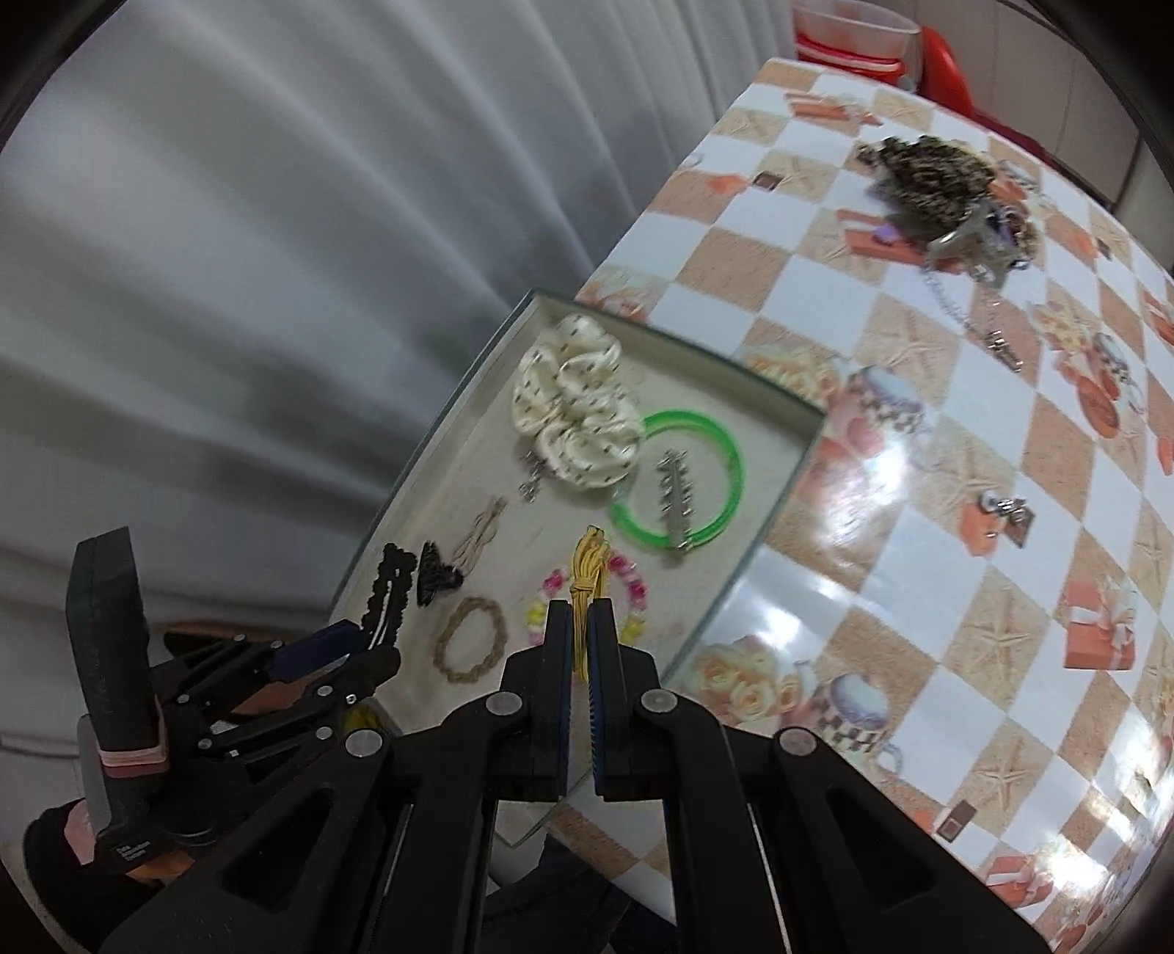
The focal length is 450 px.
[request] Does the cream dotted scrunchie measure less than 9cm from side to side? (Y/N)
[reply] Y
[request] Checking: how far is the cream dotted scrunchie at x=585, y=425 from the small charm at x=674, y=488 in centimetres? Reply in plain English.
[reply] The real-world distance between the cream dotted scrunchie at x=585, y=425 and the small charm at x=674, y=488 is approximately 6.0cm.
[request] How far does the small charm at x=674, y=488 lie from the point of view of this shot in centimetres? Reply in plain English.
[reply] The range from the camera to the small charm at x=674, y=488 is 24.6cm.
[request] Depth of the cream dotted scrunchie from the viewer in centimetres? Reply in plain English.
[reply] The range from the camera to the cream dotted scrunchie is 24.3cm.
